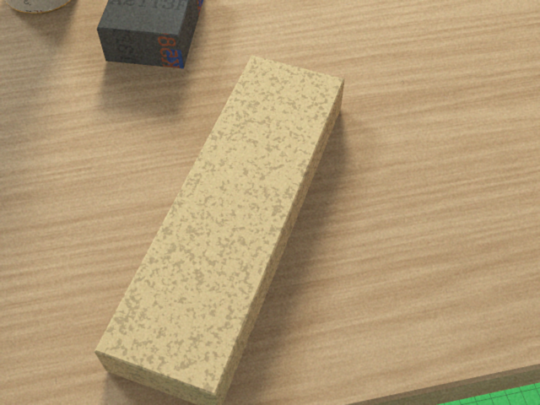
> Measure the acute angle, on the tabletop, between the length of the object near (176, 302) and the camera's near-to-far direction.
About 20 deg
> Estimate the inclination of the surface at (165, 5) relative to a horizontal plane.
About 0 deg
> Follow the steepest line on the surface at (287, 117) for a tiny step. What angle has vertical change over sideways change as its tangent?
About 0 deg
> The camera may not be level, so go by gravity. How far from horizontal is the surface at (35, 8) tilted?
About 90 deg
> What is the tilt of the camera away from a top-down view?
About 34 deg
